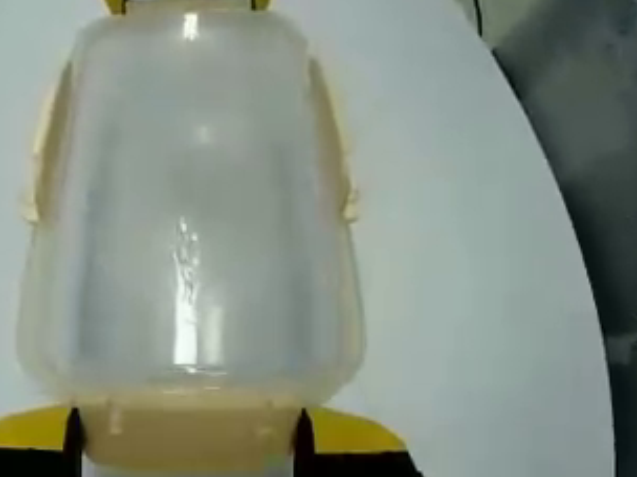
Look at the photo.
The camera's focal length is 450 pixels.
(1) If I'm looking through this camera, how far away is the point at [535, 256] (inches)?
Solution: roughly 10.3 inches
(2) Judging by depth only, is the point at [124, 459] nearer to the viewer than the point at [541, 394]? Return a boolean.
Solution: true
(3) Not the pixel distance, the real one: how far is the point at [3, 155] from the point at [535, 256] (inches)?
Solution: roughly 13.3 inches
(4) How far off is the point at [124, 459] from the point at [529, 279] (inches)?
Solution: roughly 9.4 inches
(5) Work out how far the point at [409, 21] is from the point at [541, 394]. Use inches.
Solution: roughly 11.5 inches
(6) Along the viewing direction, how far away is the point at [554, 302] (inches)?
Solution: roughly 9.9 inches
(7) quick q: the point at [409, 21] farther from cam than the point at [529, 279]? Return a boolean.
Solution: true
